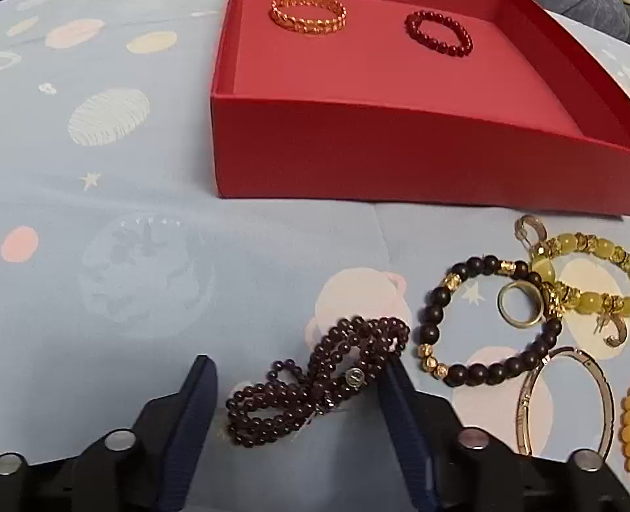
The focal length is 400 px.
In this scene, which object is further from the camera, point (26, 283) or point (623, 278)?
point (623, 278)

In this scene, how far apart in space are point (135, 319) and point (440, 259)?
12.0 cm

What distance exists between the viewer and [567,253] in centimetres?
17.6

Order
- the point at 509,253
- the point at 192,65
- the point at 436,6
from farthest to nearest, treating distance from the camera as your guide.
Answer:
the point at 436,6
the point at 192,65
the point at 509,253

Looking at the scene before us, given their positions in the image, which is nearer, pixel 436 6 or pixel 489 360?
pixel 489 360

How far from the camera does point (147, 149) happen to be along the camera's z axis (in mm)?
174

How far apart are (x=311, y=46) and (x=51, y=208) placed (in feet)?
0.605

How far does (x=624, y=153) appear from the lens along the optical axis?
0.145 metres

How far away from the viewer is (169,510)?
65 millimetres

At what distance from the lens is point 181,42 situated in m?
0.230

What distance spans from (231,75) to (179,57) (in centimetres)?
6.8

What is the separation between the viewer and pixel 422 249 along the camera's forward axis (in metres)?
0.161

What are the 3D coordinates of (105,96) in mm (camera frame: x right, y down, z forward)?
(-118, -91, 194)

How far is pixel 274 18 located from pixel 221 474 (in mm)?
276

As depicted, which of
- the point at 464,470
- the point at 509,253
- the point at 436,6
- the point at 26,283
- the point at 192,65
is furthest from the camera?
the point at 436,6

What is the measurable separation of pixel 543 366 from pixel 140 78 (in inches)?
9.98

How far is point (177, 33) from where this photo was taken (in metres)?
0.238

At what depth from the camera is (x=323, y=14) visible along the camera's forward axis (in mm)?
270

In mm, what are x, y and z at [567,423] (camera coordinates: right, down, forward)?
(101, 66, 128)

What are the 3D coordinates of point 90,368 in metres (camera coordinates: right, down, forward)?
(-0.077, 0.039, 0.120)

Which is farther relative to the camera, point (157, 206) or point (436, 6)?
point (436, 6)

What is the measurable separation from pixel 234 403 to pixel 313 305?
0.045m

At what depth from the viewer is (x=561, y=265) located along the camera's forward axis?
0.565 feet
